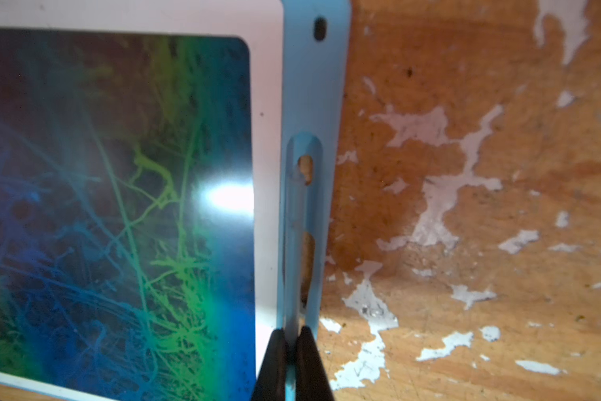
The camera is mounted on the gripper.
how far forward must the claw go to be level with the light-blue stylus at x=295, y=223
roughly 12 millimetres
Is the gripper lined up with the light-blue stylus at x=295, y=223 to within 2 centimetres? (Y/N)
N
